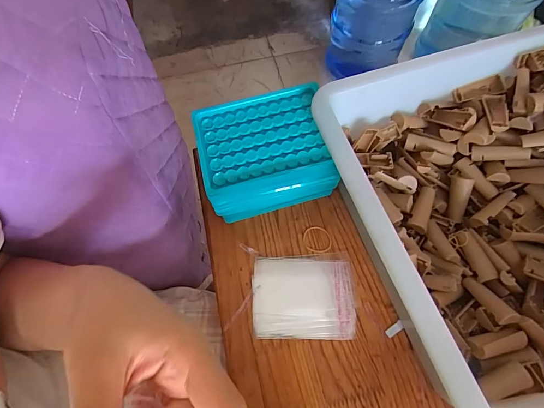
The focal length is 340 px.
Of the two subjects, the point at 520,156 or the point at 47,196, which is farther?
the point at 520,156

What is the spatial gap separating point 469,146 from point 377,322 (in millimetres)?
202

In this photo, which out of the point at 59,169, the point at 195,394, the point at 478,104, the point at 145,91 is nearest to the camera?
the point at 195,394

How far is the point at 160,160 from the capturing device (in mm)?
339

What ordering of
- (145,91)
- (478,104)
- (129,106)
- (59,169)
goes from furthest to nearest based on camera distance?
(478,104)
(145,91)
(129,106)
(59,169)

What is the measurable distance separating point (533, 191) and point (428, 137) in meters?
0.113

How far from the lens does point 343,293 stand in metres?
0.369

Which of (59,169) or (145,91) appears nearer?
(59,169)

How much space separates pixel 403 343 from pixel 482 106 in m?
0.256

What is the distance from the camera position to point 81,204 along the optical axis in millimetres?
275

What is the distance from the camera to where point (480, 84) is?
369 millimetres

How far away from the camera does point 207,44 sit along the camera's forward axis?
47.54 inches

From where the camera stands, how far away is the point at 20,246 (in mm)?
305

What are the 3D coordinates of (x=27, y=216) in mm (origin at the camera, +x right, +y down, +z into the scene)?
(-205, 10, 275)

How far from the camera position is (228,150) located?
0.321 m

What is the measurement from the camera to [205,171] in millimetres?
315

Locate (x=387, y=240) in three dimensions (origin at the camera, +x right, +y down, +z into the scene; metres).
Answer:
(0.086, 0.027, 0.264)

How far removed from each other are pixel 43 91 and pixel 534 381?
0.422m

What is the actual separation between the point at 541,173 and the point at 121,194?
393 millimetres

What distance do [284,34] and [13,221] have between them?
1.157 meters

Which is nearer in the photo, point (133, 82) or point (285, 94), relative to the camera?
point (133, 82)

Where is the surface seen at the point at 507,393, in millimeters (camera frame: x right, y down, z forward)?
(187, 149, 292)

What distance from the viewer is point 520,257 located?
0.346m
